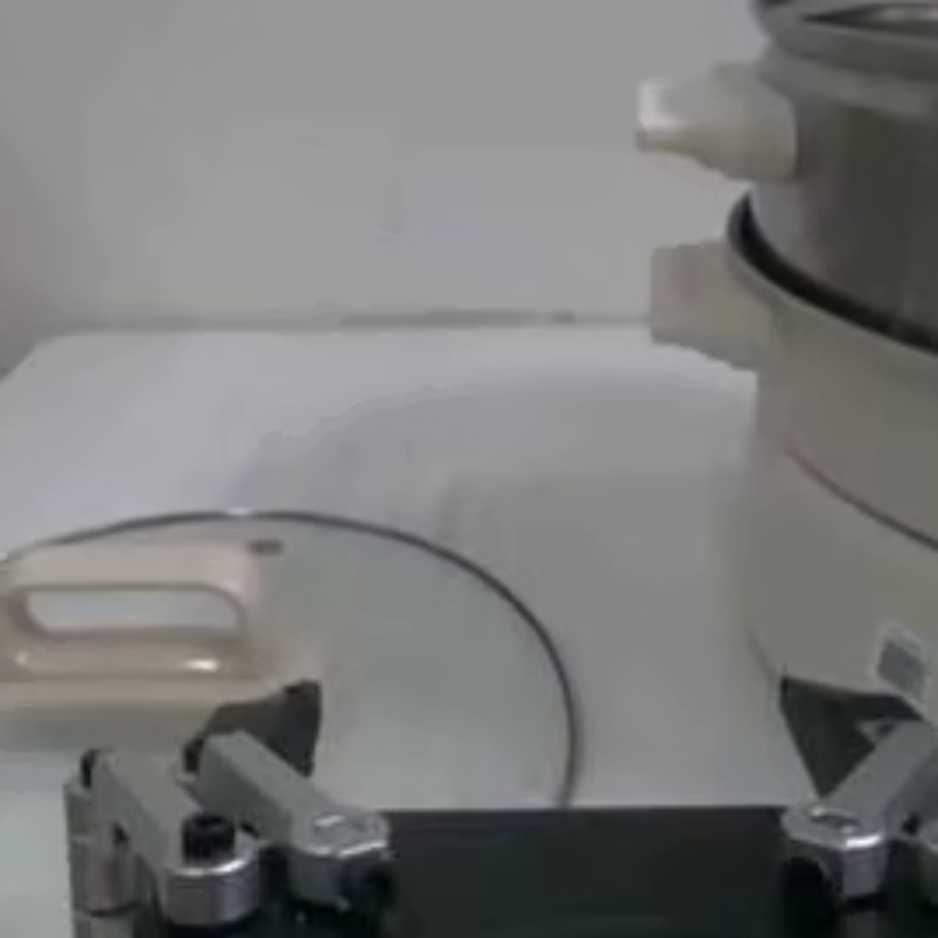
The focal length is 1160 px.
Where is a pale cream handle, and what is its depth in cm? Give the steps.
Position in the image: (99, 565)
Edges: (124, 544), (124, 677)
Span in the image = 677 − 544 = 133 px
Physical span ≈ 4.5 cm
Distance from the camera = focal length × physical span / span in the image = 1160 × 4.5 / 133 = 39.2 cm
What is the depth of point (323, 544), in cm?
50.7
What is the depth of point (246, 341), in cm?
75.6
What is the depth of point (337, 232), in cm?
74.6
